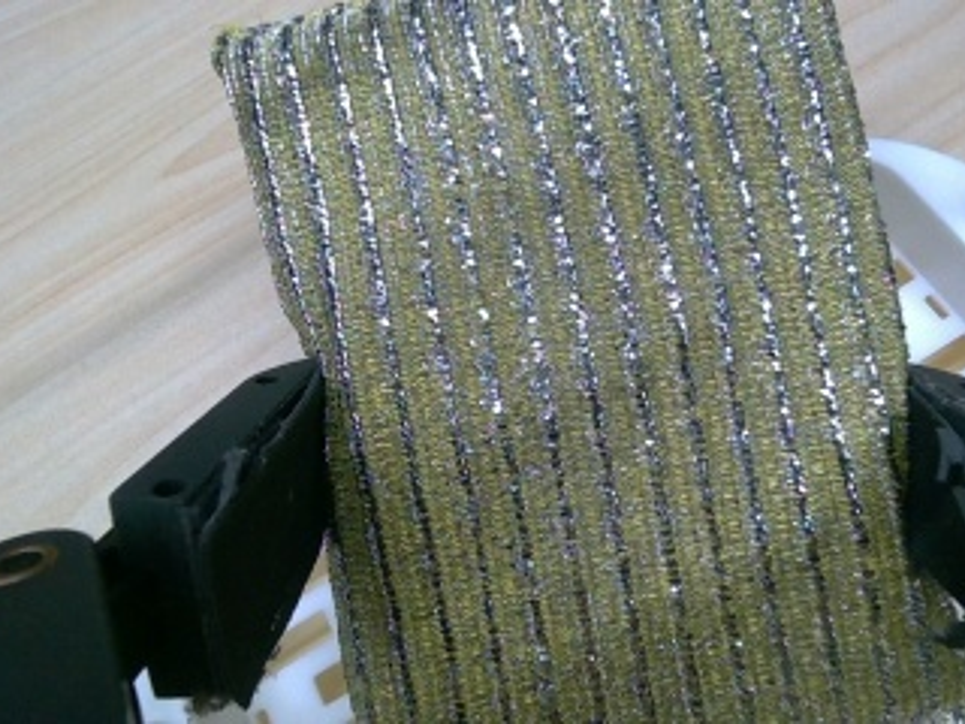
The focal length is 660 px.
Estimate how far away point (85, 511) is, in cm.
13.6
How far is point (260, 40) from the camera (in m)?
0.091
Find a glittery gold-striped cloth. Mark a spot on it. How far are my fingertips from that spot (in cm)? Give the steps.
Where the fingertips would meet: pixel (607, 405), depth: about 11.4 cm
Glittery gold-striped cloth: pixel (562, 176), depth: about 8.9 cm
Ahead = object depth - fingertip depth = 8.9 - 11.4 = -2.5 cm
Right of the fingertips: about -0.8 cm
Down from the fingertips: about -3.3 cm
Distance = sqrt(ahead^2 + right^2 + down^2) = sqrt((-2.5)^2 + (-0.8)^2 + (-3.3)^2) = 4.2 cm
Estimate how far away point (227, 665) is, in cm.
6.4
